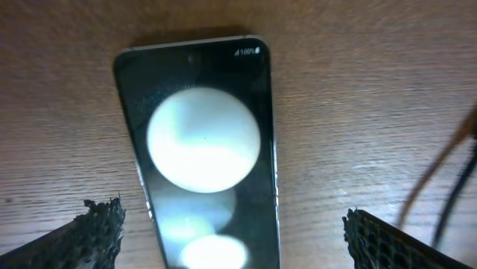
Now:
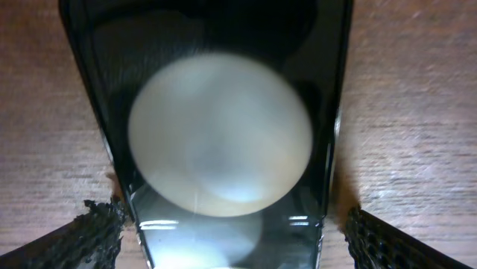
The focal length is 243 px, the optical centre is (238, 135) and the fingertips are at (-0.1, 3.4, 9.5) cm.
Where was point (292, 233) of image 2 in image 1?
[257, 204]
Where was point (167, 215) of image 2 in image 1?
[171, 194]
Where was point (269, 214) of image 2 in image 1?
[241, 192]
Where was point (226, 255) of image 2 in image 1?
[212, 223]
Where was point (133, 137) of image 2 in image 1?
[150, 139]
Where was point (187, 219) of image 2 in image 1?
[185, 196]
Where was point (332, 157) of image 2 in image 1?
[273, 145]
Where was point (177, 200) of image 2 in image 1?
[177, 182]
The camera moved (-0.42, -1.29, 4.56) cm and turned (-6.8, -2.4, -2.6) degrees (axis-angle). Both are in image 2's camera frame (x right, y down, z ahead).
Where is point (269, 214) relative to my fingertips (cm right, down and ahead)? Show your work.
Same point in image 1: (241, 192)
Lens distortion: small
Corrected for the turn = (241, 192) rotated by (6.8, 2.4, 2.6) degrees = (249, 163)
Parallax in y = 163 − 214 = -51 px
Pixels from centre = 163 − 135 = 28 px
Depth = (focal length × move down − pixels from centre × move ahead) / parallax = (243 × (-1.29) − 28 × 4.56) / (-51) = (-313.47 − 127.68) / (-51) = -441.15 / (-51) = 8.7 cm
Right of the camera = (x − centre x) × depth / focal length = (269 − 238) × 8.7 / 243 = 1.1 cm
Down from the camera = (y − centre y) × depth / focal length = (214 − 135) × 8.7 / 243 = 2.8 cm
Offset = (right, down, depth) − fingertips = (1.1, 2.8, 8.7) − (-0.1, 3.4, 9.5) = (1.2, -0.6, -0.8) cm
Between the fingers? yes
